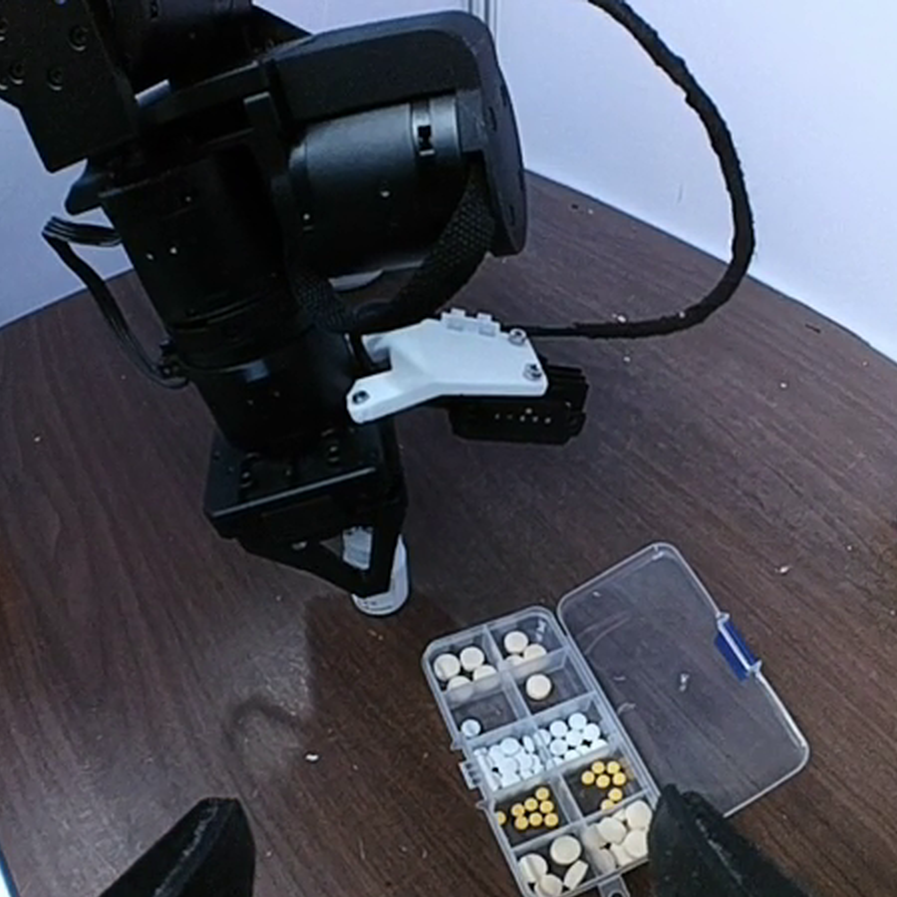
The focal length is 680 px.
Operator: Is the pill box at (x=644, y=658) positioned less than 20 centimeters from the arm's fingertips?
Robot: no
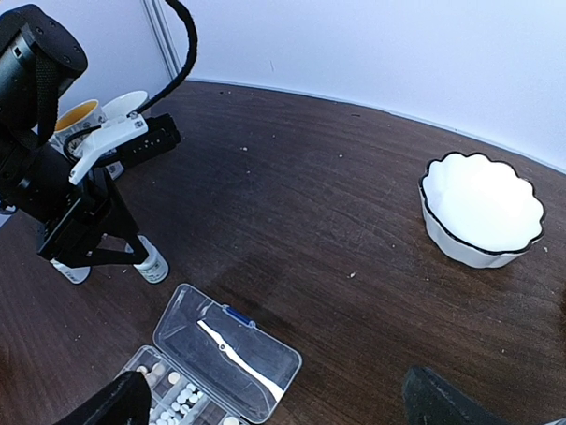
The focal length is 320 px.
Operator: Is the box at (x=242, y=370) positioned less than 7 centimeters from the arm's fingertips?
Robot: no
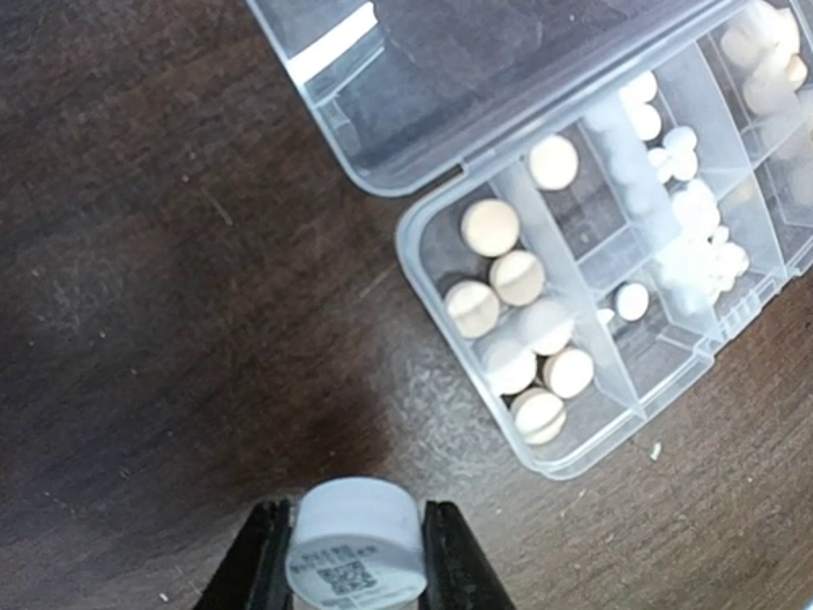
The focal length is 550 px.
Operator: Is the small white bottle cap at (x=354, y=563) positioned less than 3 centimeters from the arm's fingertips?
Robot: yes
